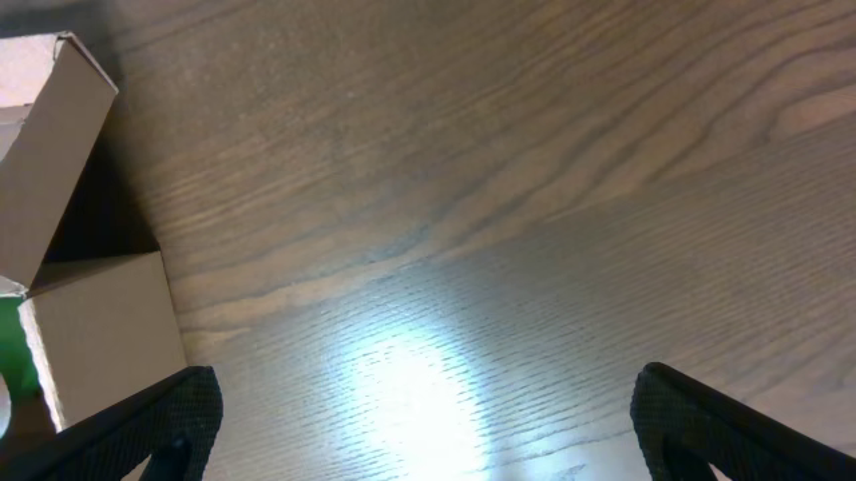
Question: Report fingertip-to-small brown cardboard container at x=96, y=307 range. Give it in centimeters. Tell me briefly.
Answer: roughly 22.7 centimetres

